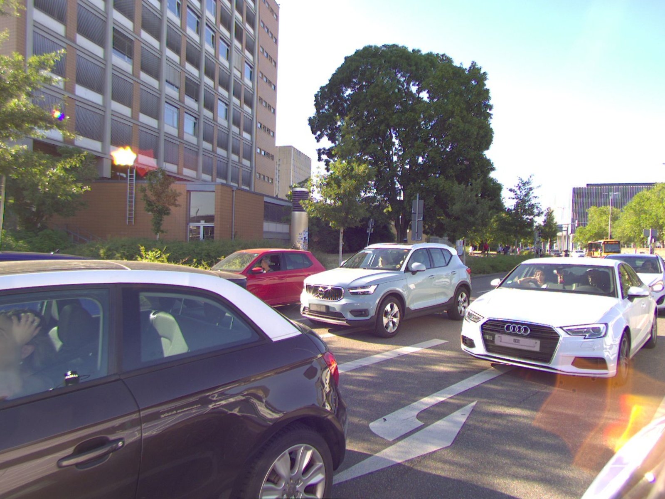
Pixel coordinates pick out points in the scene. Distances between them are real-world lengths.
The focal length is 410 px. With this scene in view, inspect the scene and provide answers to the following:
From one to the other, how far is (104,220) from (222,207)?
28.8 feet

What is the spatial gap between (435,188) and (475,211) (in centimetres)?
843

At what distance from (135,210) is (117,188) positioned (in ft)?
6.73

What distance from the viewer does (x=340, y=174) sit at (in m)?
15.1

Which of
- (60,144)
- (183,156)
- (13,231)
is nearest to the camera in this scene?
(13,231)

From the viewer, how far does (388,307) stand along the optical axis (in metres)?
7.09

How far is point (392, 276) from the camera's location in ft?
24.1

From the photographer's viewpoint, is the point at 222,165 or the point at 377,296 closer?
the point at 377,296

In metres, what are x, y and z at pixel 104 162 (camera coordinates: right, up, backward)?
(-18.21, 6.63, -31.53)

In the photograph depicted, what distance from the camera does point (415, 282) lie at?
305 inches

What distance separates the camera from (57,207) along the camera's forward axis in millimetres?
24105

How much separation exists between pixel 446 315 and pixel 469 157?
27081mm

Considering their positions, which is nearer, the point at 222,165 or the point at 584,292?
the point at 584,292

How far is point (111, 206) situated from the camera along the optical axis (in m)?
27.8

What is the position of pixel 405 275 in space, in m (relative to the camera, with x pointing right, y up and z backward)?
(1.32, -0.45, -7.60)

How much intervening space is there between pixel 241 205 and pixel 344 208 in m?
15.4

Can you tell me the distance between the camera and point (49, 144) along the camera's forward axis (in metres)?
27.5

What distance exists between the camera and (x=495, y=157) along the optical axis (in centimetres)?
3544

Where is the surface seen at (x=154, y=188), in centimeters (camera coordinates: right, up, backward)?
(-943, 309, -2121)

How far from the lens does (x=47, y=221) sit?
94.0ft

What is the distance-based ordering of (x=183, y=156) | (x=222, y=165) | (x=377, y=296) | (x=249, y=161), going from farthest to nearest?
(x=249, y=161) > (x=222, y=165) > (x=183, y=156) > (x=377, y=296)

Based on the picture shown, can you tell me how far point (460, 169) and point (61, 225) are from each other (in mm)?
30466

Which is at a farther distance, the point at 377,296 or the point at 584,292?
the point at 377,296
